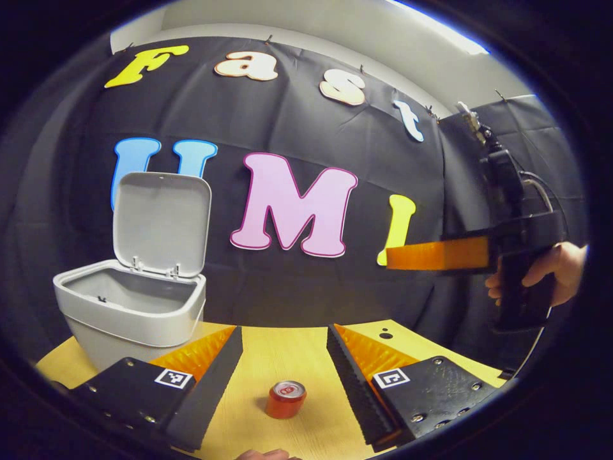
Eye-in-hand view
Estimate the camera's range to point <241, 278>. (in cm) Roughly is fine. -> 59
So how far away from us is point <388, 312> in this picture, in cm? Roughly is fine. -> 77
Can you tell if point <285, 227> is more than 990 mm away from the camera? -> nope
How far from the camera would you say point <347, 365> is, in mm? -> 90
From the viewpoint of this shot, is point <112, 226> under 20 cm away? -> nope
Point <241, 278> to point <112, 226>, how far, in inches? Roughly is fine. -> 18
